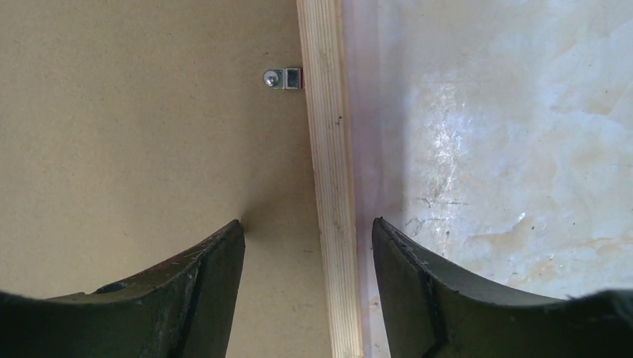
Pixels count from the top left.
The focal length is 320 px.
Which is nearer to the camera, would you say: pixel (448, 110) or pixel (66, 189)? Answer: Pixel (448, 110)
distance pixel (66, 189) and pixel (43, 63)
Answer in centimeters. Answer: 6.1 centimeters
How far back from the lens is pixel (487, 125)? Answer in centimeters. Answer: 13.3 centimeters
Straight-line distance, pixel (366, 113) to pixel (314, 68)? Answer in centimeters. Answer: 2.9 centimeters
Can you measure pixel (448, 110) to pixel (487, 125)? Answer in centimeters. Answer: 1.7 centimeters
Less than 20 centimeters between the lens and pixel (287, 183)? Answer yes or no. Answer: Yes
